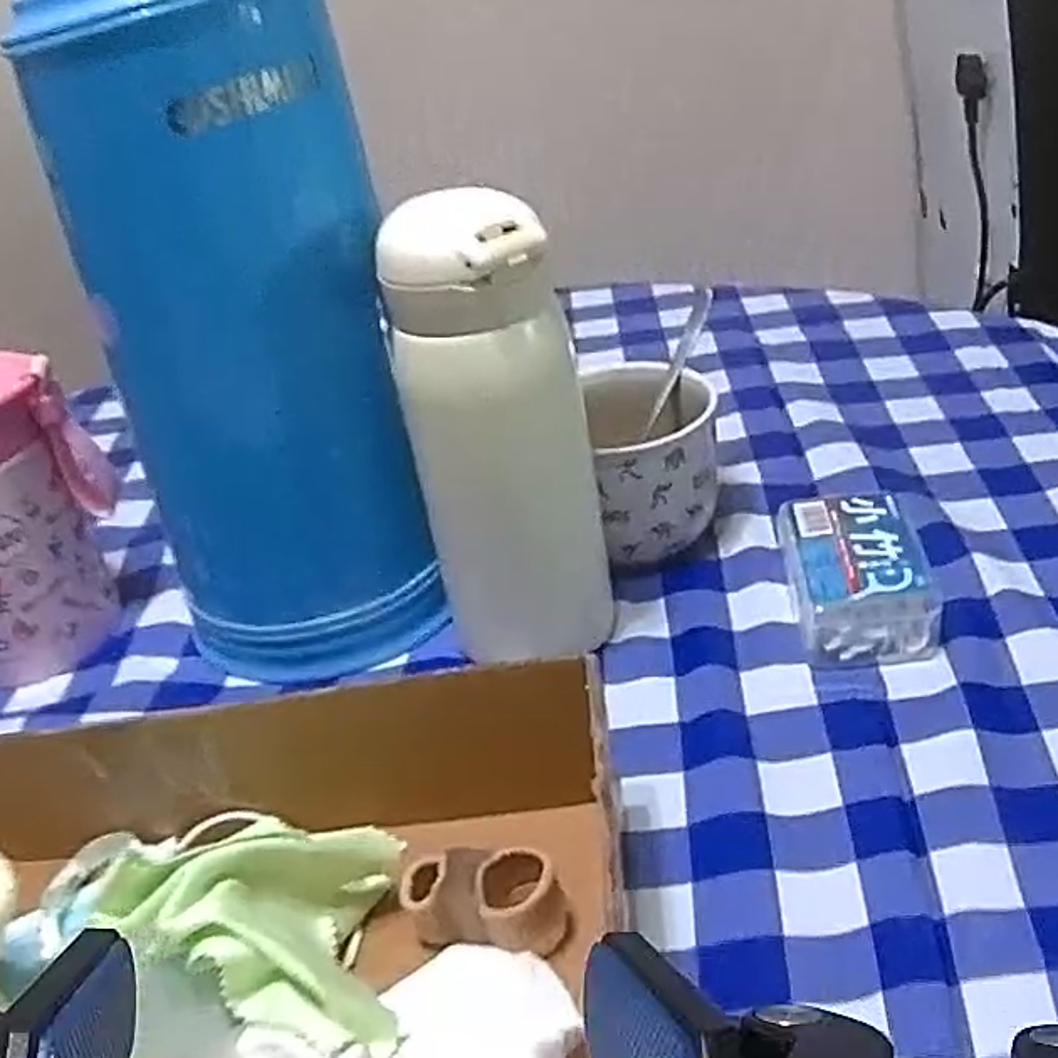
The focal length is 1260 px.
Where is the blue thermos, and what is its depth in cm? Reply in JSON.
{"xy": [222, 252], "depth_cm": 44.1}
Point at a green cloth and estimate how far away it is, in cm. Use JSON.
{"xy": [256, 916], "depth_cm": 35.4}
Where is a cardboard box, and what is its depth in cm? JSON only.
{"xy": [365, 748], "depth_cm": 42.5}
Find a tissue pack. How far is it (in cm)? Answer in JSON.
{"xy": [860, 580], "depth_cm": 45.7}
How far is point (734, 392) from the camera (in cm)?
65.8
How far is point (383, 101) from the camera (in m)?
1.106
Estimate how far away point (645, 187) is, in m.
1.117
